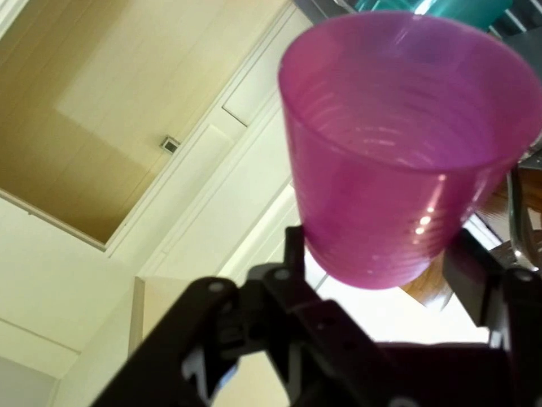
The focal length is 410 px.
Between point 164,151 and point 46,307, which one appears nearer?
point 46,307

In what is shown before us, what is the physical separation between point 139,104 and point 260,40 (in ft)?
3.491

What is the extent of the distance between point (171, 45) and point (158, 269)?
4.793 feet

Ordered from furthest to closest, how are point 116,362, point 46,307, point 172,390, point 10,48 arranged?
point 10,48 → point 46,307 → point 116,362 → point 172,390

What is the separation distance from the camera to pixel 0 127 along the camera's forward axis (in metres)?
2.548

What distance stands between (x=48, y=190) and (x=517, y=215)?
2.877 m

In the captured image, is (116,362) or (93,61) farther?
(93,61)

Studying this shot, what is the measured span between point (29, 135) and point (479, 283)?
114.93 inches

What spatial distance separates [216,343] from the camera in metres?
0.113

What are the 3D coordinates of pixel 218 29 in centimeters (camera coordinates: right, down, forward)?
(-33.8, -112.7, 272.0)

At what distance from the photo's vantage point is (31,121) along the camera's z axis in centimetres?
257.6

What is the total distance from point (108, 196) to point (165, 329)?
2867mm

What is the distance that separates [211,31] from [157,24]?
328 mm

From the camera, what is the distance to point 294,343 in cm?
10.0

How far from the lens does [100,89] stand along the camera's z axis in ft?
8.613

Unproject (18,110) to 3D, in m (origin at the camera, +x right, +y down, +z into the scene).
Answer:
(-1.477, -0.547, 2.547)

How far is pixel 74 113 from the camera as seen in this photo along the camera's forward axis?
261.9 cm

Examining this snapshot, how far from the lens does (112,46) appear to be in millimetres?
2595

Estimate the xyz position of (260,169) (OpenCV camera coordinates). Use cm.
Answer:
(-4.8, -16.4, 202.9)

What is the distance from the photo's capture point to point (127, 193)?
279.8 centimetres

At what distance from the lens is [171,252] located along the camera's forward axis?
2.055 meters

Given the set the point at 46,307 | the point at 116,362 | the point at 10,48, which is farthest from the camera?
the point at 10,48

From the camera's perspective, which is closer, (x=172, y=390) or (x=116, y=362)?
(x=172, y=390)
